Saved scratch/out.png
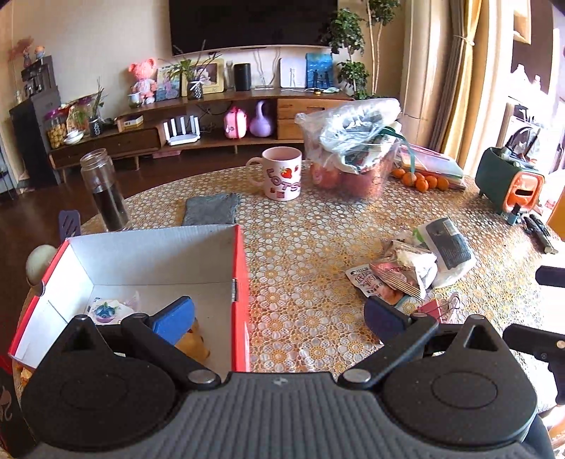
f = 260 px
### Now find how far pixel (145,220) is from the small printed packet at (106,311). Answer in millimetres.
Around 272 mm, point to point.

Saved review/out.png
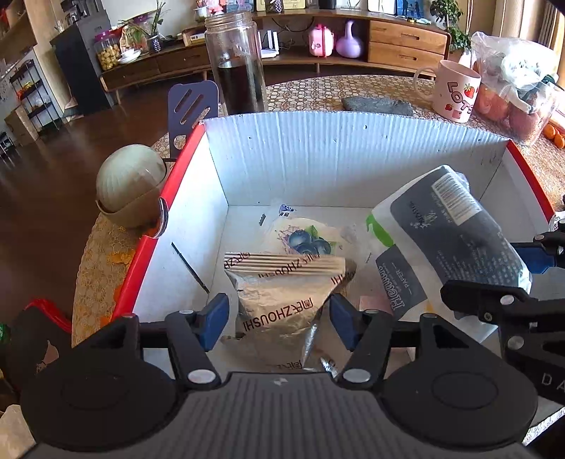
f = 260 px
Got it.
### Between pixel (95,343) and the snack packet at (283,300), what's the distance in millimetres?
About 96 mm apart.

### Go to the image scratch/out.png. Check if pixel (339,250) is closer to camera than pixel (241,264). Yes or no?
no

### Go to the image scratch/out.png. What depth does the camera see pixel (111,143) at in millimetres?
1627 mm or so.

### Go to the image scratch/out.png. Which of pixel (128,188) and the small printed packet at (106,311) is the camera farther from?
The farther one is pixel (128,188).

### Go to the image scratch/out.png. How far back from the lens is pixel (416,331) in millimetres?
It's roughly 79 mm from the lens.

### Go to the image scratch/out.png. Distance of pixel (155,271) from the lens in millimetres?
358 mm.

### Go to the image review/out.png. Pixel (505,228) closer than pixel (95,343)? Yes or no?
no

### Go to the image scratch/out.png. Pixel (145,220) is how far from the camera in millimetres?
515 mm from the camera.

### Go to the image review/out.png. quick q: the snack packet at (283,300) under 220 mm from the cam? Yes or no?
yes

